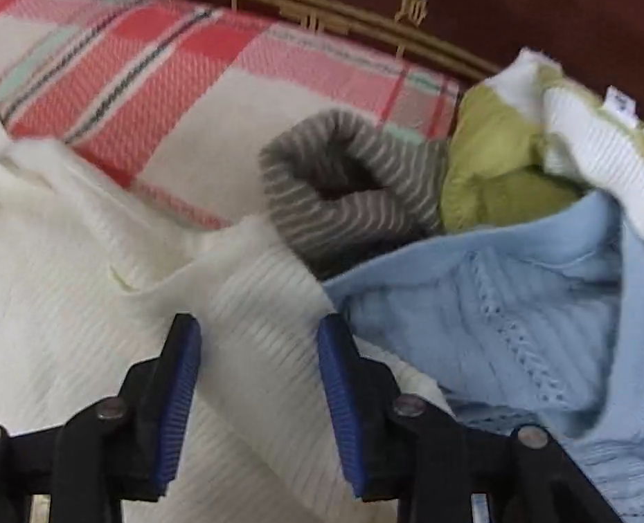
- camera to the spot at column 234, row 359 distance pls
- 4 in
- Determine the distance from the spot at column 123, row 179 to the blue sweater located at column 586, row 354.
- 7 in
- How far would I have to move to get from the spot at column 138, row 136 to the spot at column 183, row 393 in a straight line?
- 5 in
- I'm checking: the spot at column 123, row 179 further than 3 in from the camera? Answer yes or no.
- Yes
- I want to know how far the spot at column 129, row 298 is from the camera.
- 5 in
